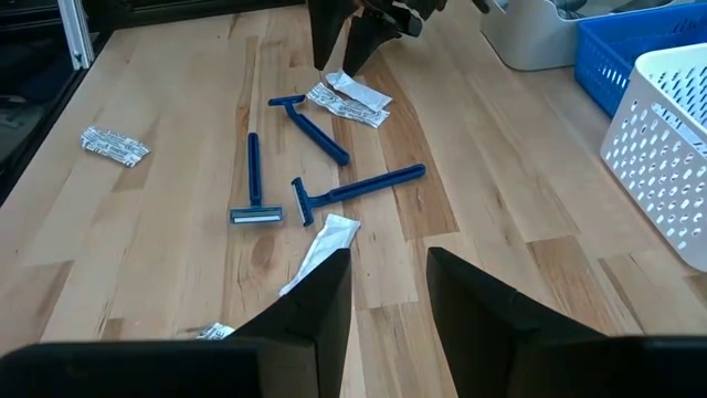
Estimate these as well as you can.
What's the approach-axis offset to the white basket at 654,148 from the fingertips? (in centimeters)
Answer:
Roughly 14.9 centimeters ahead of the tips.
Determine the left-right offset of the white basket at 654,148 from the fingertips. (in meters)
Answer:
0.195 meters to the right, more or less.
